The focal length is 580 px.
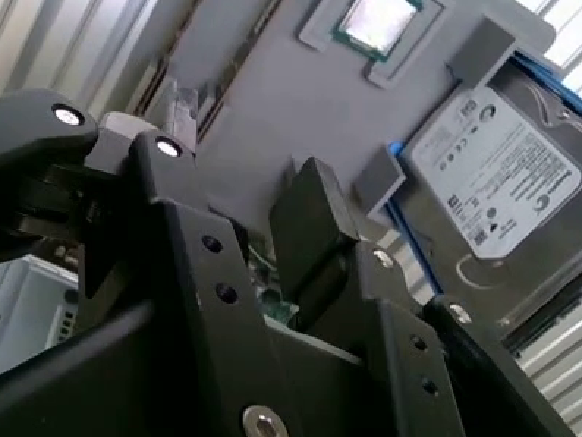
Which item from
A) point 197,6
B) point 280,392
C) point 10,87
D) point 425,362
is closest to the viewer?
point 280,392

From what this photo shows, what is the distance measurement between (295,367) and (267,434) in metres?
0.021

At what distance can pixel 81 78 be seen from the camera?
322 mm

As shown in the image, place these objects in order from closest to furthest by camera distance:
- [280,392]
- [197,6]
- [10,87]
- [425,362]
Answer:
[280,392], [425,362], [197,6], [10,87]

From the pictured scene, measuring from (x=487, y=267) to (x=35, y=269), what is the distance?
0.239 meters

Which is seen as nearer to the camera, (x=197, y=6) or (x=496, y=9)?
(x=197, y=6)

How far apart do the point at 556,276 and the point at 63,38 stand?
271mm

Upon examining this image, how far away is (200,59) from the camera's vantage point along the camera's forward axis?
1.044 feet

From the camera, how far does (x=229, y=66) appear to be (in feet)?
1.053

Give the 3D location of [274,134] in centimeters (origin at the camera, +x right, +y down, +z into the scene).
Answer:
(-1.0, -5.2, 35.3)

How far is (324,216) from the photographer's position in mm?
134

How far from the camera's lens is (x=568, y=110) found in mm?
274

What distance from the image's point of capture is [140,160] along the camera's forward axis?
0.338 feet

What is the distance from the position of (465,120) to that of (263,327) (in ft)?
0.894

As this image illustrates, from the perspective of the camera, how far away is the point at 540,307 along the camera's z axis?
25.4 cm

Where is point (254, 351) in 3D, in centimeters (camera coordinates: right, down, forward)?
(-0.5, 1.6, 7.4)

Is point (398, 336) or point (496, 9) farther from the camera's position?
point (496, 9)

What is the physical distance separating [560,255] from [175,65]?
21.3cm

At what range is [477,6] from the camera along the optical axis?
32.3 centimetres

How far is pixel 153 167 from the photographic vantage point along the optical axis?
0.331ft

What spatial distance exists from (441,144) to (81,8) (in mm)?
214

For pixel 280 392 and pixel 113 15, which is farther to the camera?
pixel 113 15

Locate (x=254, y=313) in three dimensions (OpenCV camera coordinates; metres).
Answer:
(-0.005, 0.013, 0.080)
